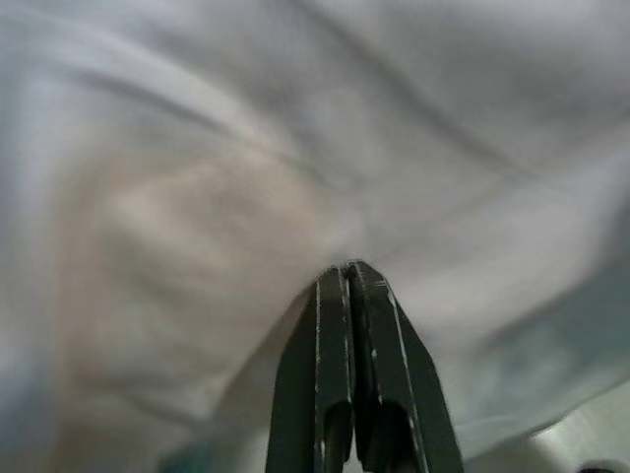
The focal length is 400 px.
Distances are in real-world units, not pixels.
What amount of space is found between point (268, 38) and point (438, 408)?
0.238 feet

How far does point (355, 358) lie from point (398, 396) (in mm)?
10

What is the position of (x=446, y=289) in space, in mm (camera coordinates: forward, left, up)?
(110, -35, -15)

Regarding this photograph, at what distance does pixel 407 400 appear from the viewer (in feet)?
0.218

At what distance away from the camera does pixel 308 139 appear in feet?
0.289

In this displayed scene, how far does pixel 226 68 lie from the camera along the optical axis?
0.076m

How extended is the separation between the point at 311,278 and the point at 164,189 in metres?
0.040

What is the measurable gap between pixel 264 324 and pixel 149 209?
4.0 cm

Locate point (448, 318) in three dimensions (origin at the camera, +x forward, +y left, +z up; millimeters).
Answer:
(114, -36, -23)

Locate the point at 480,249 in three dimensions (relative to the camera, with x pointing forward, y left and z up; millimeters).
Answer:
(107, -43, -4)

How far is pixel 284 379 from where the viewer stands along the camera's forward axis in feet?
0.223

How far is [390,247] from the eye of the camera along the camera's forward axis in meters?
0.105

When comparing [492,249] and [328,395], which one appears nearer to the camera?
[328,395]

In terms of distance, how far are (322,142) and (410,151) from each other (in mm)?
21

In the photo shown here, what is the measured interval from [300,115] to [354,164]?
1.7 cm

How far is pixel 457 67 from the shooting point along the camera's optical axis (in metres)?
0.080

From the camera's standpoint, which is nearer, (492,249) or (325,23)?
(325,23)

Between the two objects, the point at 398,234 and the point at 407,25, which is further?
the point at 398,234

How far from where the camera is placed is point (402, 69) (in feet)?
0.260

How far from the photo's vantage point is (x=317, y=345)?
0.069m

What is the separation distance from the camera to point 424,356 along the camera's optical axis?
0.245 ft
